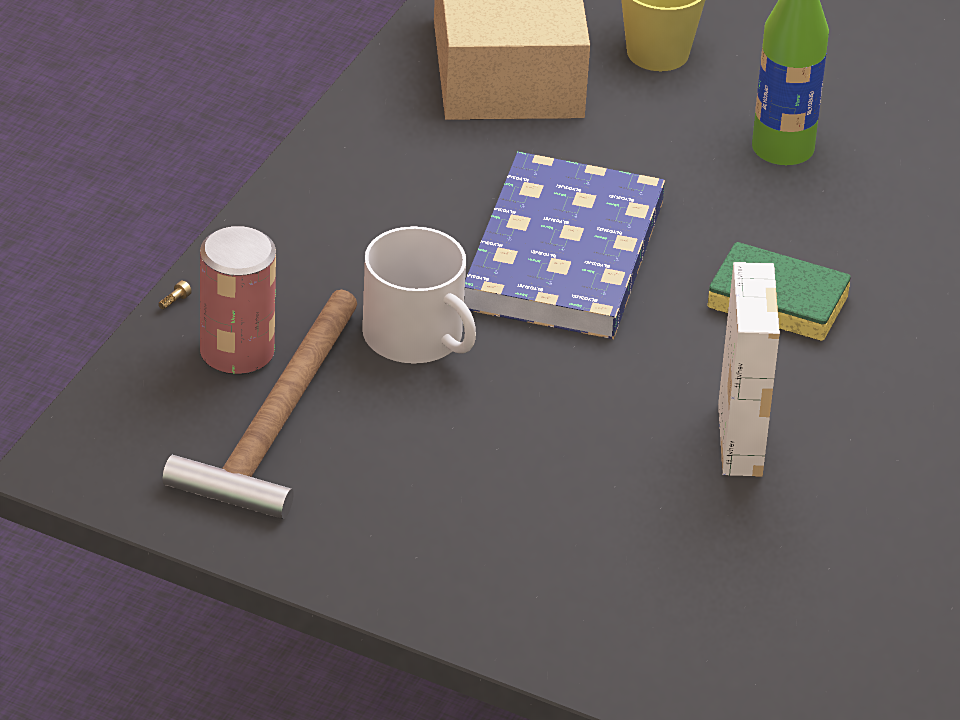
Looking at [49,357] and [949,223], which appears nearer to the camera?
[949,223]

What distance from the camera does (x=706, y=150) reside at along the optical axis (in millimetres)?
4017

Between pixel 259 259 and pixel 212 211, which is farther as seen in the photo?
pixel 212 211

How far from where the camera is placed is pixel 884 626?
3.537m

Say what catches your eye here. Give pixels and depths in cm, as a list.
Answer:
- sponge (797,290): 382.5 cm

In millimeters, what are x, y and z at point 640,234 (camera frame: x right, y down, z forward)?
(147, -115, 3874)

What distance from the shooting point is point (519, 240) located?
3.860m

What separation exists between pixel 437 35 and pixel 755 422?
66.8 cm

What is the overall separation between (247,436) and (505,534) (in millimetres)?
241

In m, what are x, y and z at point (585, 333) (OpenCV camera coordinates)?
(0.095, -0.024, 3.806)

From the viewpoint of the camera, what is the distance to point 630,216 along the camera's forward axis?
12.775 ft

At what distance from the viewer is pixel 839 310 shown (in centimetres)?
384.0

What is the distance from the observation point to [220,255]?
3.675 metres

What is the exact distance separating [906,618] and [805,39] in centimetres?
63.4

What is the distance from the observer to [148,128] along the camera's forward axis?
510.0cm

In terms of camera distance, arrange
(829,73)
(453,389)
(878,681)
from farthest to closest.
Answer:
(829,73) → (453,389) → (878,681)

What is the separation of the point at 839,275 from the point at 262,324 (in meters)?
0.536

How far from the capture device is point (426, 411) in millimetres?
3717
